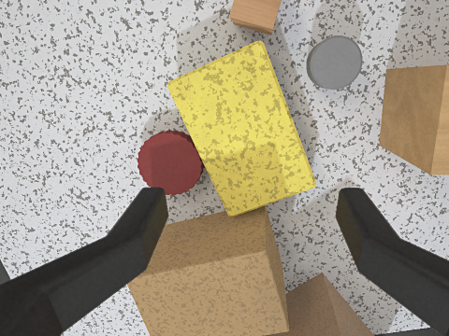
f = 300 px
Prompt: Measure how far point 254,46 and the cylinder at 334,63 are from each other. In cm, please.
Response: around 5 centimetres

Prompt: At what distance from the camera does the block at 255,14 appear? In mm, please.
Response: around 186 millimetres

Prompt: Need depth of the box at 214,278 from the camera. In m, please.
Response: around 0.19 metres

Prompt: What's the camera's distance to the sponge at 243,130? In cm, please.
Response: around 21 centimetres

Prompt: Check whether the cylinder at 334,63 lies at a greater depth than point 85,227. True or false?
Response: false

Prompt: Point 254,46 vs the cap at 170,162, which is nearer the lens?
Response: point 254,46

